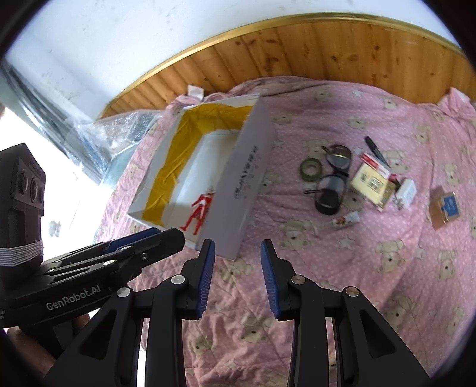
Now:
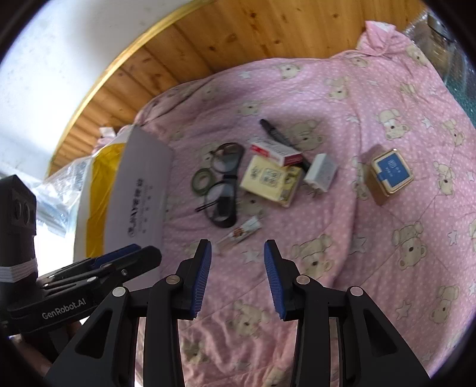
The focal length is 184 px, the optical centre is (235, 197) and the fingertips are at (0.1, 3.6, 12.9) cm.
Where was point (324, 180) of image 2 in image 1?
[408, 199]
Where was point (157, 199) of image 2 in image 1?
[260, 171]
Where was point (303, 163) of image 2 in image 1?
[395, 182]
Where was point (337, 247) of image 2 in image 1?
[407, 251]
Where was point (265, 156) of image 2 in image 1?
[373, 167]
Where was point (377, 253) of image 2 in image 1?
[427, 263]
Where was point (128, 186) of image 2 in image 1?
[246, 149]
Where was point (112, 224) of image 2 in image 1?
[225, 178]
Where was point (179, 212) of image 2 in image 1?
[280, 189]
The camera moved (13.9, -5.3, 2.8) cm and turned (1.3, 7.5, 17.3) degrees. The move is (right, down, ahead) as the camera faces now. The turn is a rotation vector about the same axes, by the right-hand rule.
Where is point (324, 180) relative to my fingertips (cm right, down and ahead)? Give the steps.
Match in image 1: (408, 199)
Lens distortion: too large to triangulate
Depth by eye ≈ 21.5 cm
Right of the camera ≈ 11.3 cm
Down from the camera ≈ -2.2 cm
From the fingertips = (right, down, depth) - fingertips = (11.3, -2.2, 21.5) - (0.1, 3.6, 12.9) = (11.2, -5.8, 8.6) cm
Between the fingers? no
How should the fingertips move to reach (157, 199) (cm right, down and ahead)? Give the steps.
Match in image 1: (260, 171)
Lens distortion: too large to triangulate
Depth by eye ≈ 33.7 cm
Right of the camera ≈ -15.3 cm
Down from the camera ≈ 0.5 cm
From the fingertips = (right, down, depth) - fingertips = (-15.3, 0.5, 33.7) - (0.1, 3.6, 12.9) = (-15.4, -3.1, 20.8) cm
Between the fingers? no
